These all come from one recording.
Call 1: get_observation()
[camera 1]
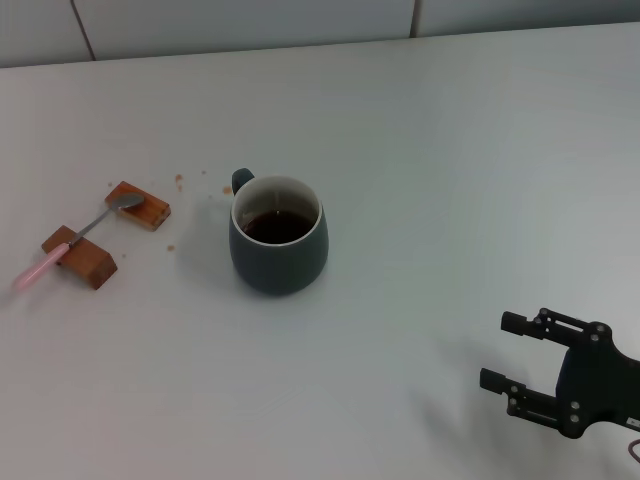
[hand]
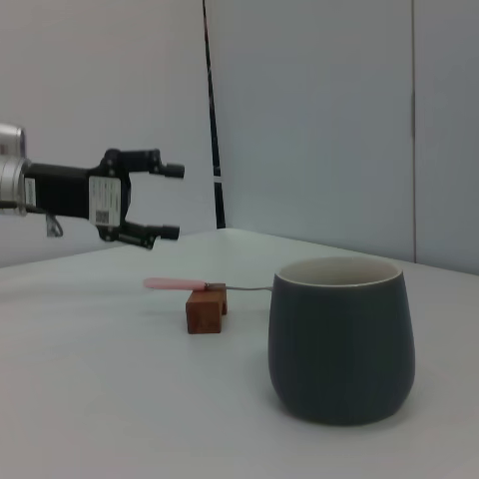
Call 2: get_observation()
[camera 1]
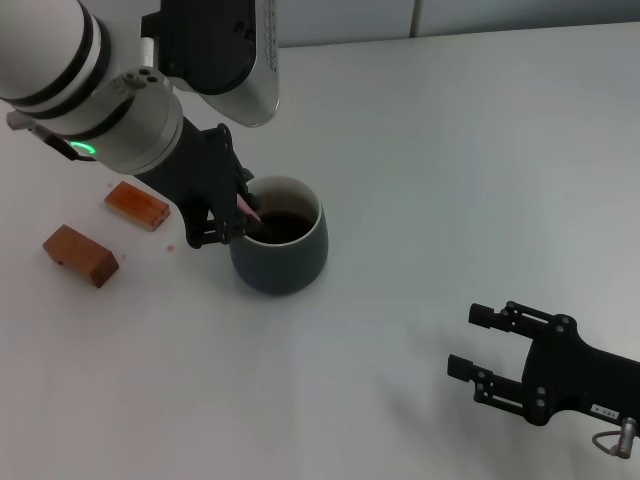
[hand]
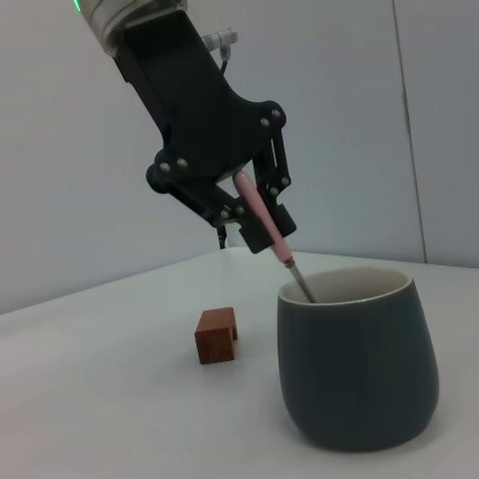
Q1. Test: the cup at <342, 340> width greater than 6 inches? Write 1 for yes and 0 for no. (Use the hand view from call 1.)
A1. 0

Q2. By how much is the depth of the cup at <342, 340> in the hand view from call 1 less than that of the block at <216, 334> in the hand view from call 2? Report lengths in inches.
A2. 6.9 inches

